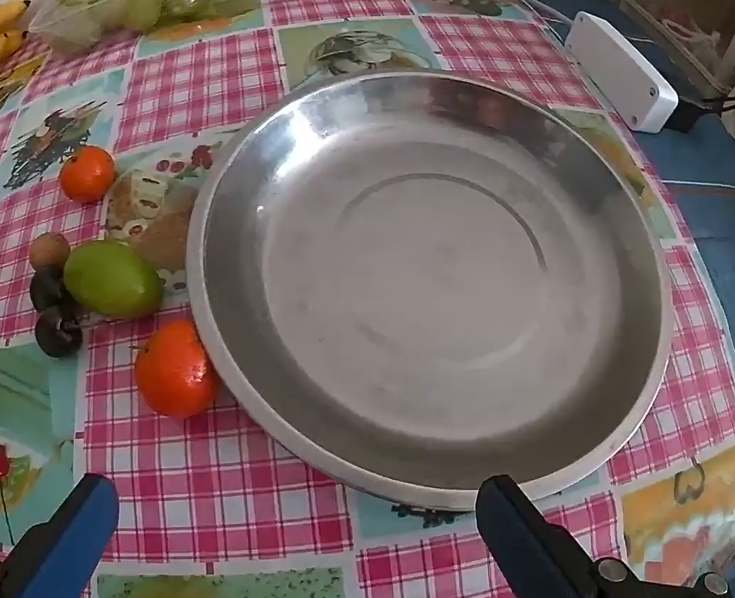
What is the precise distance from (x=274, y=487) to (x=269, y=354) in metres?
0.058

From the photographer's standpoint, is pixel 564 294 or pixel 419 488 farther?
pixel 564 294

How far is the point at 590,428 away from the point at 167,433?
0.189 meters

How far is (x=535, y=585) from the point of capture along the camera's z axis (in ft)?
0.221

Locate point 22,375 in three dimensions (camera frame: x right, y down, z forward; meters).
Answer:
(-0.190, 0.038, 0.182)

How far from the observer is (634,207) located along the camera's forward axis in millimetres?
206

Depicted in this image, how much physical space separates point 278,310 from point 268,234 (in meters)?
0.044

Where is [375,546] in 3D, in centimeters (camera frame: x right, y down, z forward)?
(0.6, 10.1, 15.7)

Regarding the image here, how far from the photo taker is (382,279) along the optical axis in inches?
8.45

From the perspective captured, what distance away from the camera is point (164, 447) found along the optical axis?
17.2 centimetres

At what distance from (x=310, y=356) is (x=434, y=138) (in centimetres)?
15.7

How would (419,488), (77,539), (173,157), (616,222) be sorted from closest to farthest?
1. (77,539)
2. (419,488)
3. (616,222)
4. (173,157)

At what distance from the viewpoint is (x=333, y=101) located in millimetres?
236

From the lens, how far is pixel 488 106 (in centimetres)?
24.6

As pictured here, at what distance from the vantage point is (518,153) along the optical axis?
0.821 feet

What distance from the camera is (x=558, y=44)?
13.10 inches

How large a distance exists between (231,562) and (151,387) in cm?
8.2

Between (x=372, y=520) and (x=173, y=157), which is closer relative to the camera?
(x=372, y=520)

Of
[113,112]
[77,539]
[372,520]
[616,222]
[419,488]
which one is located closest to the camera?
[77,539]

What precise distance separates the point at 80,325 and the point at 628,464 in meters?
0.295

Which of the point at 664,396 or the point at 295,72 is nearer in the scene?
the point at 664,396

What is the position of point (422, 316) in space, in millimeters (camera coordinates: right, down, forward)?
(26, 8, 207)

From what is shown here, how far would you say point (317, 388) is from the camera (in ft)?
0.607
